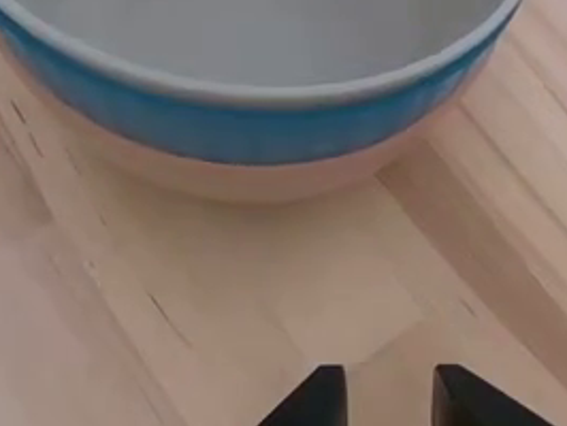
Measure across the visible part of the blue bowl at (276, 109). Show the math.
Actual span: about 13.3 cm
Edge pixels: (3, 42), (495, 42)
Span in pixels = 495 - 3 = 492 px
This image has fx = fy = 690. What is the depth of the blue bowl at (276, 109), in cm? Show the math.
Distance = focal length * actual span / span in pixels = 690 * 13.3 / 492 = 18.7 cm
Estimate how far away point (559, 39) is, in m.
0.30
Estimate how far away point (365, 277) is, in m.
0.25
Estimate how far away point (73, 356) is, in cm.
23.1
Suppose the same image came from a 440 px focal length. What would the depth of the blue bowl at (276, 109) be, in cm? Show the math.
Distance = focal length * actual span / span in pixels = 440 * 13.3 / 492 = 11.9 cm
